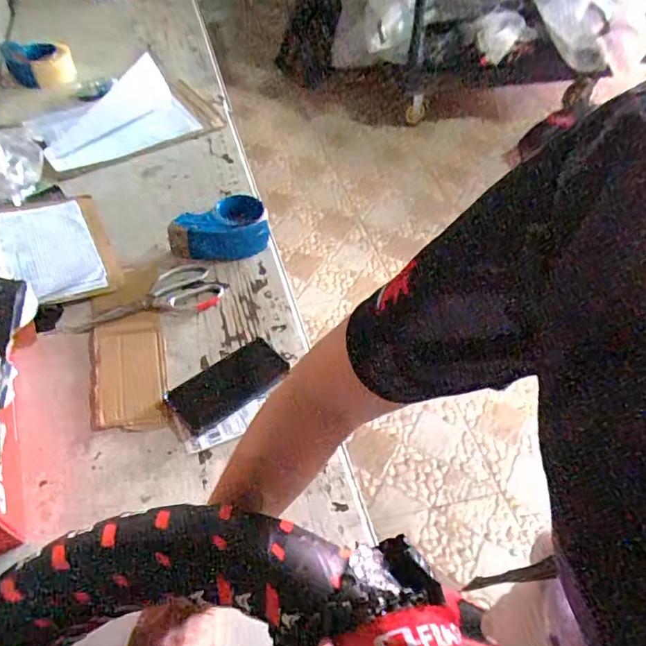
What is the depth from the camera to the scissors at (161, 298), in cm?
77.0
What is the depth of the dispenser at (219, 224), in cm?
83.3
